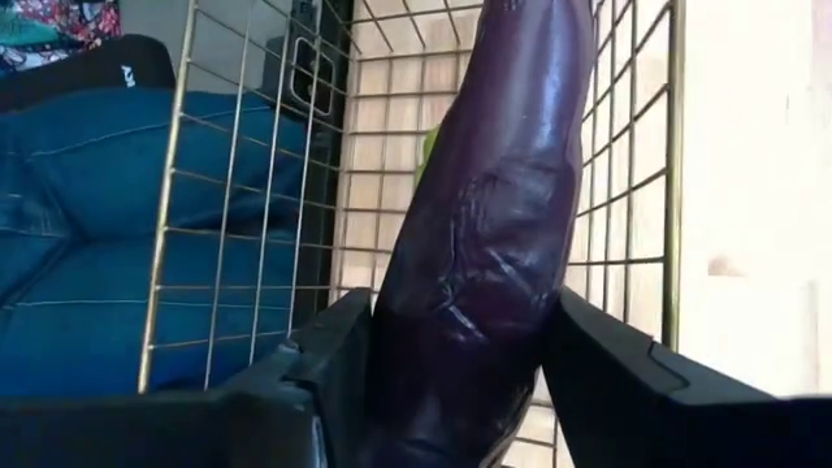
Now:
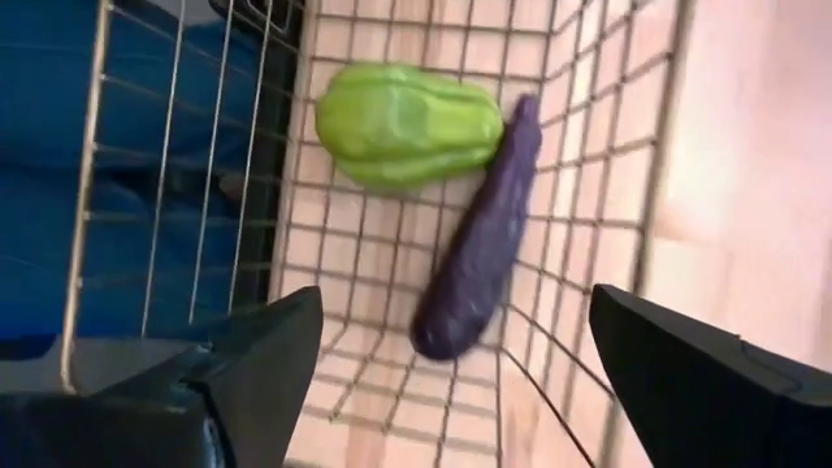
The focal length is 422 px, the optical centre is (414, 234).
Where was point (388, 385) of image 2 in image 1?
hidden
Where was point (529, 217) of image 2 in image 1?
[572, 264]
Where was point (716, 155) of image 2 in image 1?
[763, 181]
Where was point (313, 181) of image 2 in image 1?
[360, 245]
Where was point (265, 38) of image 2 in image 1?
[310, 122]
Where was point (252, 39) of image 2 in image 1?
[301, 125]
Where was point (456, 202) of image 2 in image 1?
hidden
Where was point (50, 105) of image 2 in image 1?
[149, 199]
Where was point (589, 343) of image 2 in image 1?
hidden
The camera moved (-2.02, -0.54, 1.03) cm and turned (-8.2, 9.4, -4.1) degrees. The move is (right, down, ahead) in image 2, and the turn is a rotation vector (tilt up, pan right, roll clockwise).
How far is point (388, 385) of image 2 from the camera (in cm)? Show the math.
Match in image 1: hidden, so can't triangulate
Estimated depth ≈ 28.2 cm
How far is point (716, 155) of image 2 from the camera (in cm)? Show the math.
Match in image 1: (763, 181)
Lens distortion: small
Corrected for the turn = (763, 181) rotated by (8.2, -9.4, 4.1) degrees = (670, 148)
Parallax in x = 670 - 716 = -46 px
Pixels from centre = 670 - 414 = 256 px
Depth = (focal length × move right - pixels from centre × move ahead) / parallax = (422 × (-2.02) - 256 × 1.03) / (-46) = (-852.44 - 263.68) / (-46) = -1116.12 / (-46) = 24.3 cm
